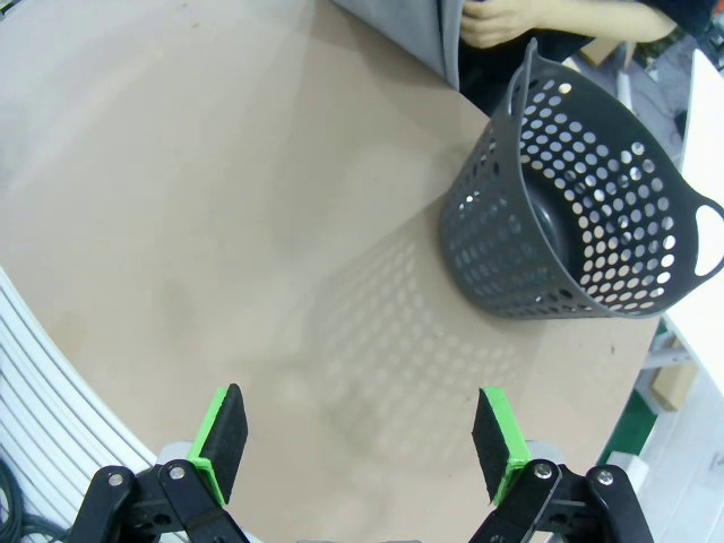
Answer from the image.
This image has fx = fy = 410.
### Which one is deeper in the image, pixel (506, 290) or the basket @ (565, 204)?
It would be the basket @ (565, 204).

### How far is pixel (93, 160) from where the picture was taken? Round it.
Pixel (93, 160) sits about 40 centimeters away.

### does the camera sit more than 20 centimeters from pixel (114, 385)
(Y/N)
Y

### Assess if pixel (317, 284) is at a larger distance from the camera than pixel (480, 209). (Y/N)
Y

